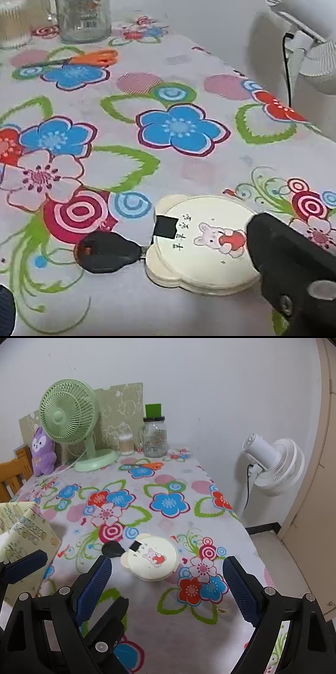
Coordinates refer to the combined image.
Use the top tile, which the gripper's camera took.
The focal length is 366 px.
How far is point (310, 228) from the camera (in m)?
0.233
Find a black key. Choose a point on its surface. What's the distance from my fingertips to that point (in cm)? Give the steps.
Where the fingertips would meet: at (154, 281), depth: about 13.1 cm
Black key: at (107, 254), depth: about 22.1 cm
Ahead = object depth - fingertip depth = 22.1 - 13.1 = 9.0 cm
Right of the fingertips: about -2.8 cm
Down from the fingertips: about 0.7 cm
Total distance = sqrt(ahead^2 + right^2 + down^2) = sqrt(9.0^2 + (-2.8)^2 + 0.7^2) = 9.5 cm
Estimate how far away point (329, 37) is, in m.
0.629
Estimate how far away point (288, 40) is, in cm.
65.2
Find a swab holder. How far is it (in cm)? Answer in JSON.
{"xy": [13, 23], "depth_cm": 49.3}
